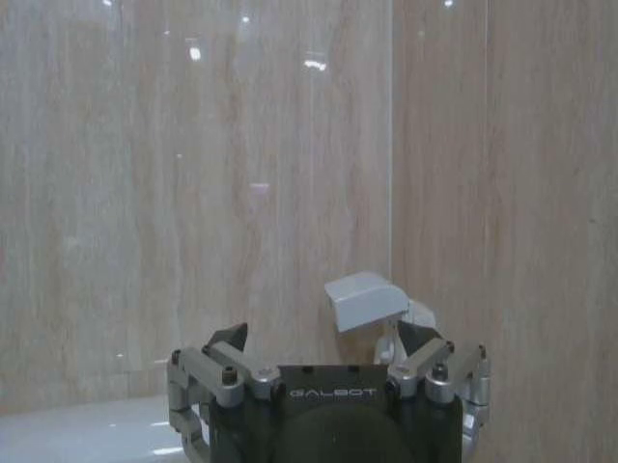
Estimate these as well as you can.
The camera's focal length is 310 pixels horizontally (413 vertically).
**Give the depth of pixel (288, 263) relative to the camera.**
53.7 centimeters

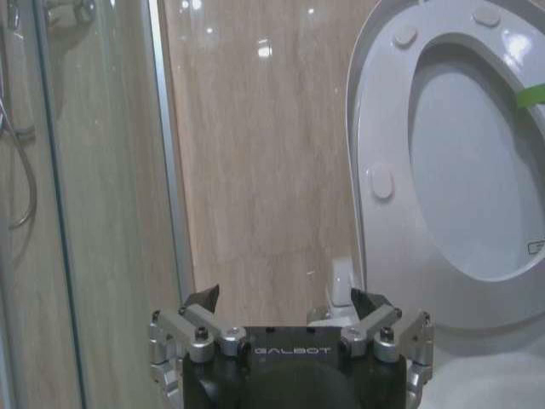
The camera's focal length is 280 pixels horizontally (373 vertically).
**Give the depth of pixel (226, 110) relative to the camera.**
76.6 centimeters

